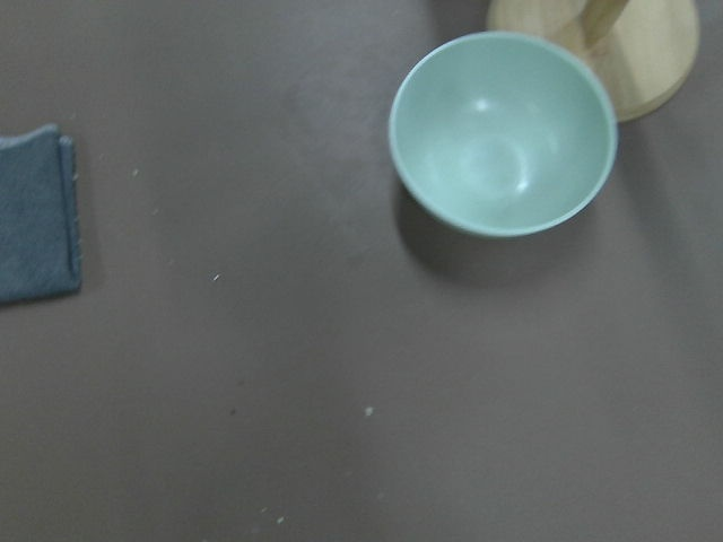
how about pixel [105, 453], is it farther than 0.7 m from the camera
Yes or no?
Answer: no
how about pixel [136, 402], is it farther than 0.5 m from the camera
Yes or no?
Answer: no
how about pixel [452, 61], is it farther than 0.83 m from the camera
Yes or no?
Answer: no
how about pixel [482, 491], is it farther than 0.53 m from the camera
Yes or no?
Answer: no
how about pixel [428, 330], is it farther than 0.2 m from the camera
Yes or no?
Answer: yes
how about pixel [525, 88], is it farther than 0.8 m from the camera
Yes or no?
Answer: no
